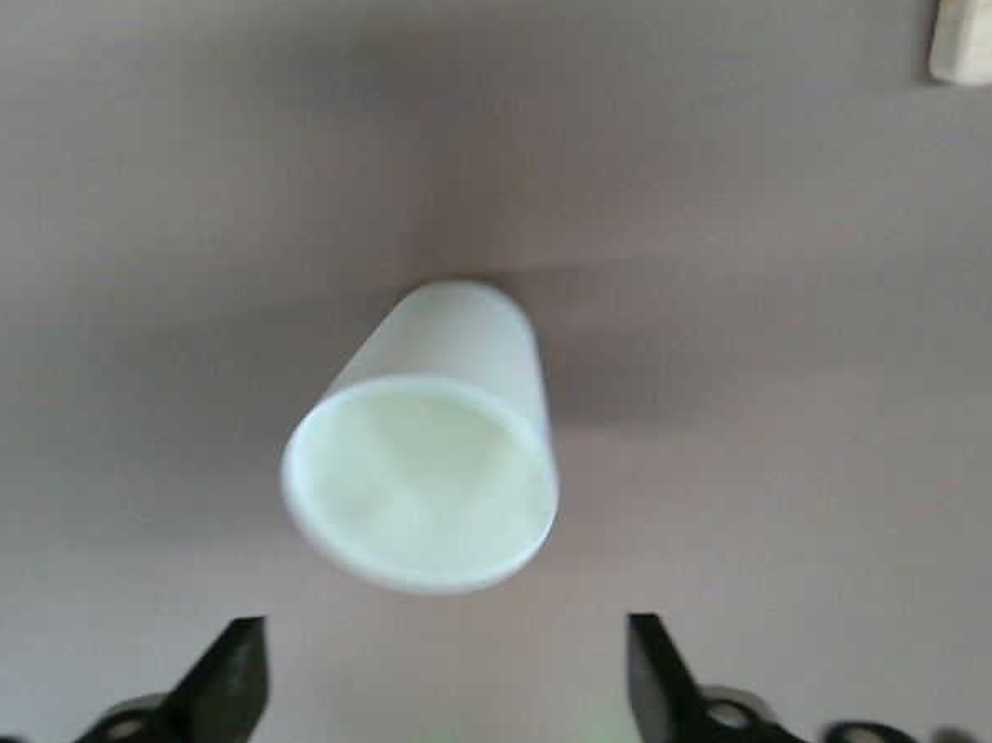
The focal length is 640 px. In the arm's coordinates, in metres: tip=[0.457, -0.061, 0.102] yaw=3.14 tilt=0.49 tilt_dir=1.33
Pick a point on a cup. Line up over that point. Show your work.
Cup: pixel (437, 519)
Spot straight below the gripper: (466, 527)
Gap right in the image: about -0.009 m
Gap up in the image: about -0.002 m
Image right, in the arm's axes = (cos(yaw), sin(yaw)) = (cos(3.14), sin(3.14)) = (-1.000, 0.002)
Image up, in the arm's axes = (-sin(yaw), cos(yaw)) = (-0.002, -1.000)
Move = gap right * image right + gap up * image up = -0.009 * (-1.000, 0.002) + (-0.002) * (-0.002, -1.000) = (0.009, 0.002) m
New position = tip + move = (0.457, -0.061) + (0.009, 0.002) = (0.466, -0.059) m
Length of the move = sqrt(0.009^2 + 0.002^2) = 0.009 m
Lined up already (within 0.02 m)? 0.009 < 0.02, so yes
